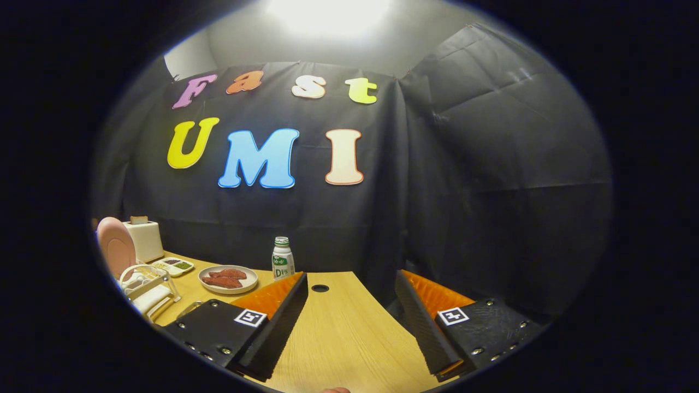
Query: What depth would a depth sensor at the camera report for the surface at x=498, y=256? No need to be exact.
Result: ~37 cm
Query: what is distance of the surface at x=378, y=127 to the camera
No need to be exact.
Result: ~82 cm
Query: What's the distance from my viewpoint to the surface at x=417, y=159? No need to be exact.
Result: ~77 cm
